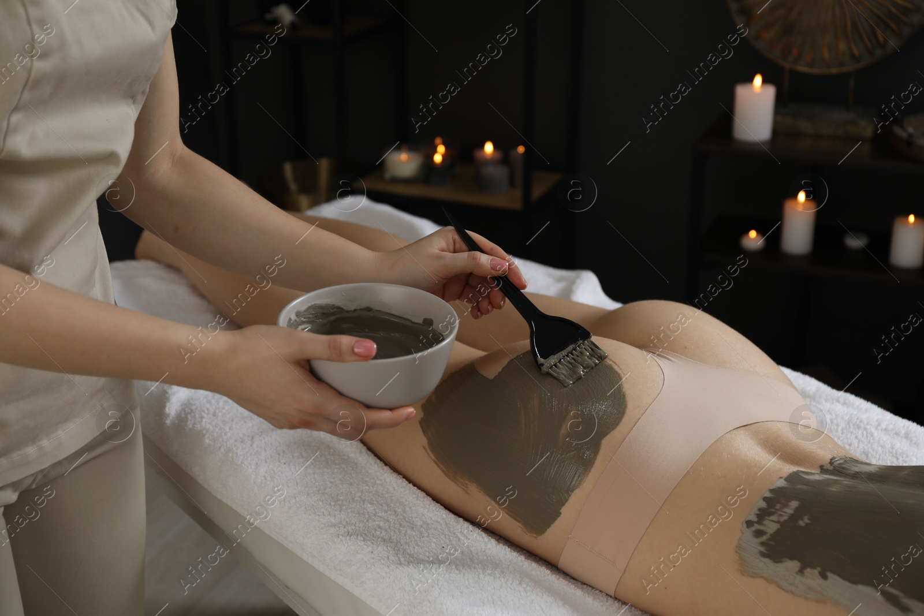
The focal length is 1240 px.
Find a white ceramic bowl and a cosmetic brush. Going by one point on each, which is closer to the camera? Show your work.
White ceramic bowl: pixel (392, 369), depth ≈ 98.7 cm
Cosmetic brush: pixel (546, 331), depth ≈ 116.0 cm
Comparison: 98.7 < 116.0
Closer to the camera: white ceramic bowl
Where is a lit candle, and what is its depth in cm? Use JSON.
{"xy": [754, 110], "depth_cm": 198.7}
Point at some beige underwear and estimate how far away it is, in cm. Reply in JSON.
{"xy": [665, 458], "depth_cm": 109.0}
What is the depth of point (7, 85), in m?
0.937
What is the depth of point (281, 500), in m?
1.213
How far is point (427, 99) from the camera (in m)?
2.492
